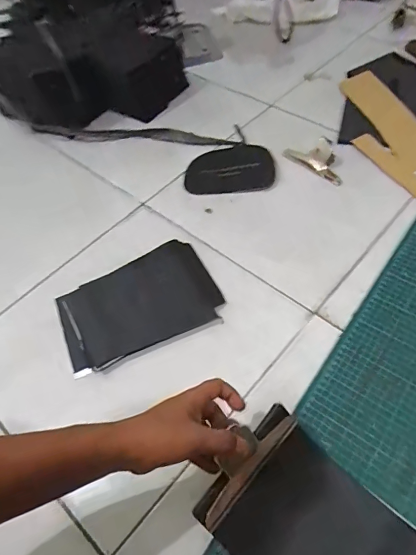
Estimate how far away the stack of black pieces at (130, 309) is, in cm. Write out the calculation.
Opposite edges: (64, 339), (210, 274)
Physical size ≈ 25.2 cm
Size in pixels = sqrt((210 - 64)^2 + (339 - 274)^2) = 160 px
Focal length ≈ 400 px
Depth = focal length * physical size / size in pixels = 400 * 25.2 / 160 = 63.0 cm
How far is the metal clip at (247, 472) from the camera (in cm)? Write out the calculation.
Opposite edges: (287, 413), (200, 523)
Physical size ≈ 15.0 cm
Size in pixels = sqrt((287 - 200)^2 + (523 - 413)^2) = 140 px
Depth = focal length * physical size / size in pixels = 400 * 15.0 / 140 = 42.9 cm
